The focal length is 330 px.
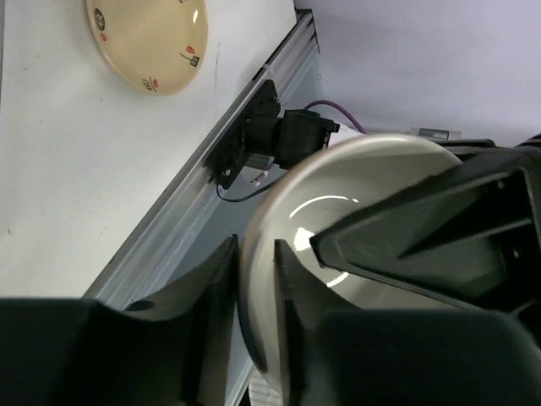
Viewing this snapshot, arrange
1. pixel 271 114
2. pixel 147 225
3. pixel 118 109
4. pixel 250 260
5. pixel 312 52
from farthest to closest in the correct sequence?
pixel 312 52, pixel 271 114, pixel 147 225, pixel 118 109, pixel 250 260

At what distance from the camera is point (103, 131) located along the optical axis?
336 mm

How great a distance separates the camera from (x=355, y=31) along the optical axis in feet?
2.055

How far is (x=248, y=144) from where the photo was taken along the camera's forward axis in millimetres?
523

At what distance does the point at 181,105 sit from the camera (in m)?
0.418

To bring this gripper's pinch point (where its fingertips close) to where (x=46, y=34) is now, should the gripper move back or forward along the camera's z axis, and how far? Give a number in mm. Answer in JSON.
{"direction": "forward", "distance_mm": 123}

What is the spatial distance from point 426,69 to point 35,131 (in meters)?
0.639

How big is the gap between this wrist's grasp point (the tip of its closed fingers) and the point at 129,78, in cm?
27.3

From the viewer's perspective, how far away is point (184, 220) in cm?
47.4

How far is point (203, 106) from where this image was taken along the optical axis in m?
0.452

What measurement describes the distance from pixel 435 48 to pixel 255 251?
630 millimetres

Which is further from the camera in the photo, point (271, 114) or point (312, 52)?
point (312, 52)

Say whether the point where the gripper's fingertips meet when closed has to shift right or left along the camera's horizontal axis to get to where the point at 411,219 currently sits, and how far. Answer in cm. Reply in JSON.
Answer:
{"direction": "right", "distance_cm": 6.2}

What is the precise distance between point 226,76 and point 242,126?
0.252ft

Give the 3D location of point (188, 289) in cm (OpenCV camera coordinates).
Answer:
(-2.1, 2.2, 8.7)

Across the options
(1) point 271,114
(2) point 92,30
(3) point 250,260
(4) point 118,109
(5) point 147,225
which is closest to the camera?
(3) point 250,260

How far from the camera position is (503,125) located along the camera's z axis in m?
0.649

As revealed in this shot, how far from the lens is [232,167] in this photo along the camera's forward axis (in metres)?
0.524

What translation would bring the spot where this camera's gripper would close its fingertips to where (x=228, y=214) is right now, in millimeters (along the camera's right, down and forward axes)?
(-64, -2, 417)

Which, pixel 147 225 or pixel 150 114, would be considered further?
pixel 147 225

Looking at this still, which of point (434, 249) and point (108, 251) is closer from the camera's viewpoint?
point (434, 249)

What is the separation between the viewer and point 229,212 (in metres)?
0.568

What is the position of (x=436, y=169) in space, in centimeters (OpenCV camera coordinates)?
(6.9, -1.5, 13.6)

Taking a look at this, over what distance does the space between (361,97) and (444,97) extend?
17.1cm

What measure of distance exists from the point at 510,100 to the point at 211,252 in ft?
2.306

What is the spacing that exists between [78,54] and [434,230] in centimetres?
32.5

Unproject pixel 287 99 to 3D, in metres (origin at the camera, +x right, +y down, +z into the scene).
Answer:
(0.036, -0.205, 0.642)
